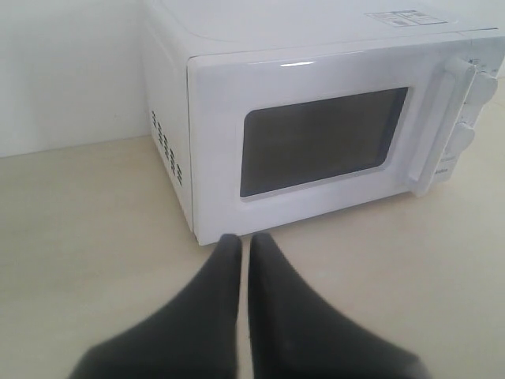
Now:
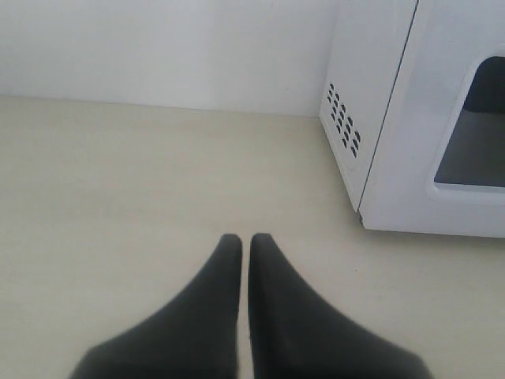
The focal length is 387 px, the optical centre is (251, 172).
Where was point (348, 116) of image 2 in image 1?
[170, 148]
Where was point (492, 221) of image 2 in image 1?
[290, 211]
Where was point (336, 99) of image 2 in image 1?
[159, 128]
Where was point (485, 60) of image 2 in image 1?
[248, 114]
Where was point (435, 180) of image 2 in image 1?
[241, 195]
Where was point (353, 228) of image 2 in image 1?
[193, 244]
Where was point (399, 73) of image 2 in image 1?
[190, 129]
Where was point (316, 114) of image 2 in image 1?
[149, 132]
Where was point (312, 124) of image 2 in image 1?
[147, 143]
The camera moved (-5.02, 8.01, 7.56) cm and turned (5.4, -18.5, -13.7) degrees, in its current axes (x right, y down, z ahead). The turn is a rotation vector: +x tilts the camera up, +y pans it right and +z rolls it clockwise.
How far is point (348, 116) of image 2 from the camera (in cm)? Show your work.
Match in image 1: (170, 148)
Lens distortion: small
Corrected for the turn = (170, 148) rotated by (-5.4, 18.5, 13.7) degrees = (299, 181)
Parallax in y = 181 - 116 = 65 px
Pixels from centre = 181 - 172 = 9 px
Depth = (focal length * move down - pixels from centre * move ahead) / parallax = (387 * 8.01 - 9 * 7.56) / 65 = (3099.87 - 68.04) / 65 = 3031.83 / 65 = 46.6 cm
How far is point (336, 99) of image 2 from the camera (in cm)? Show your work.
Match in image 1: (159, 128)
Lens distortion: small
Corrected for the turn = (159, 128) rotated by (-5.4, 18.5, 13.7) degrees = (293, 160)
Parallax in y = 160 - 99 = 61 px
Pixels from centre = 160 - 172 = -12 px
Depth = (focal length * move down - pixels from centre * move ahead) / parallax = (387 * 8.01 - (-12) * 7.56) / 61 = (3099.87 - (-90.72)) / 61 = 3190.59 / 61 = 52.3 cm
